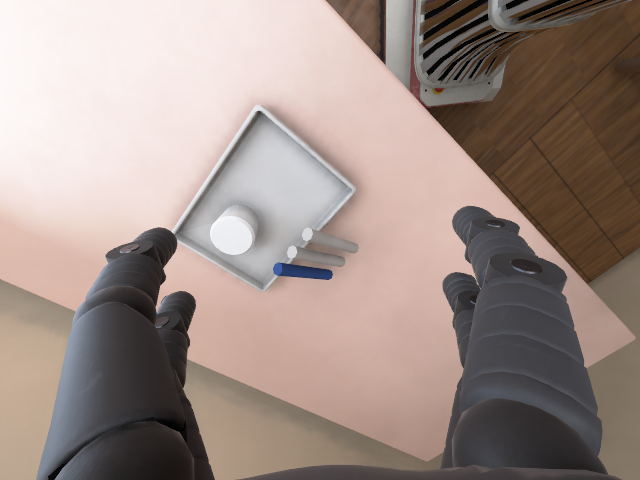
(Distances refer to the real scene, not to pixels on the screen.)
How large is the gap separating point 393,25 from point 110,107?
100.5cm

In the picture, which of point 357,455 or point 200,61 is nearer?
point 200,61

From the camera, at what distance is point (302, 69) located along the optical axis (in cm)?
42.0

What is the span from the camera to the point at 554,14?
53.7 centimetres

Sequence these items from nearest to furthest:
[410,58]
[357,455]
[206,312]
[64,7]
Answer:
[64,7] → [206,312] → [357,455] → [410,58]

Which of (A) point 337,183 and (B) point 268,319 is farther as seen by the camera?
(B) point 268,319

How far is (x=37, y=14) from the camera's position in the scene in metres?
0.37

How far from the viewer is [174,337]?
0.11m

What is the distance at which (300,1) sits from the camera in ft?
1.26

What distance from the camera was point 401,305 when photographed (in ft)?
2.13

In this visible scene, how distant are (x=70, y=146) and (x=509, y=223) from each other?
62.8cm

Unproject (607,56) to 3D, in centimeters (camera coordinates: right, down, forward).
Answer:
(127.7, -81.5, 117.4)

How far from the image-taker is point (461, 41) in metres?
0.75

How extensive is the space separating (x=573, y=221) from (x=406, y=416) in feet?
5.03

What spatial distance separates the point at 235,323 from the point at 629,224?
7.423 ft

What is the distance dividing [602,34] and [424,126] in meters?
1.40

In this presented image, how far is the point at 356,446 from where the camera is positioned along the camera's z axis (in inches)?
36.96

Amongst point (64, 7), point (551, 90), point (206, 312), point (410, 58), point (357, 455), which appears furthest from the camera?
point (551, 90)

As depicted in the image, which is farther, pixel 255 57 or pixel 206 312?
pixel 206 312

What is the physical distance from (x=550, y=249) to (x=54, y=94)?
0.99 meters

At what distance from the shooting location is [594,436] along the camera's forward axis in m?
0.04

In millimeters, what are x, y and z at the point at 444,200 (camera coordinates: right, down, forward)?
(251, -80, 533)

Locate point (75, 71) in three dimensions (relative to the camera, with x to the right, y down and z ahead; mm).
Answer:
(-375, -258, 405)
